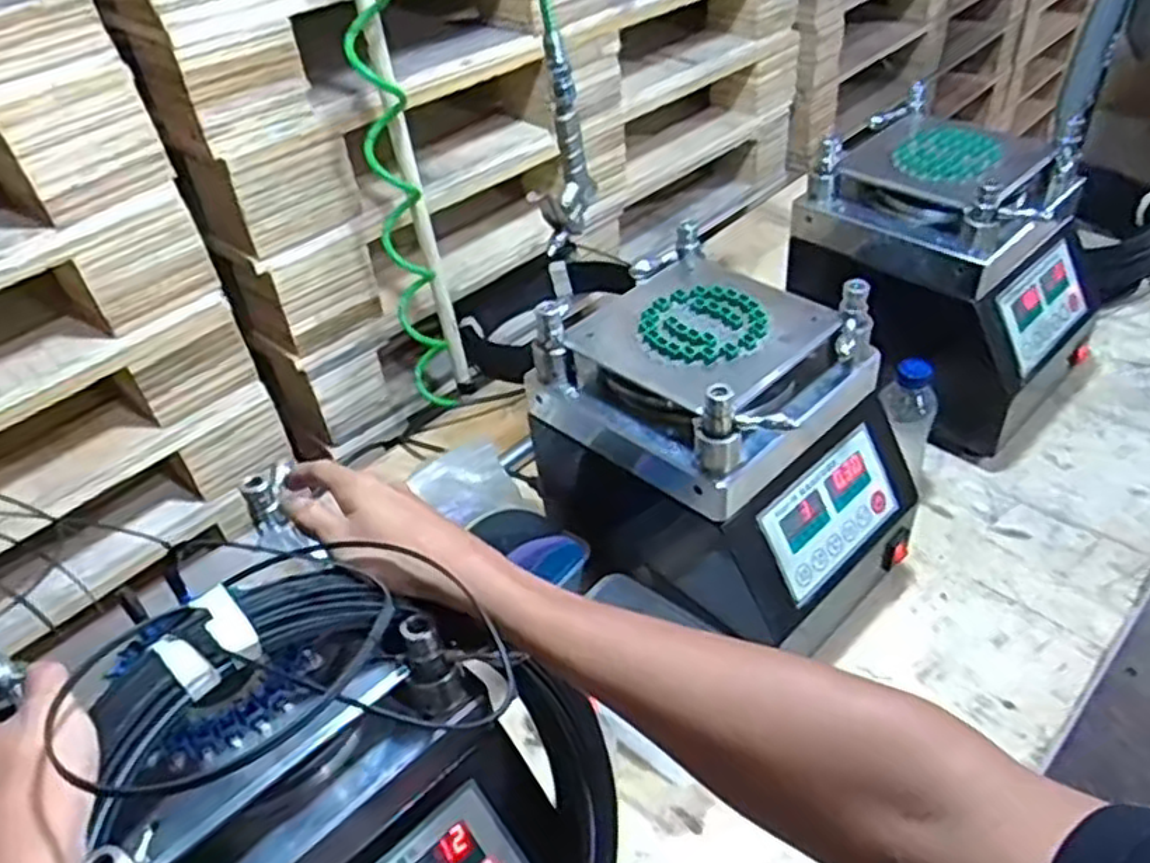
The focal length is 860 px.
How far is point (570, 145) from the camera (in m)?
0.74
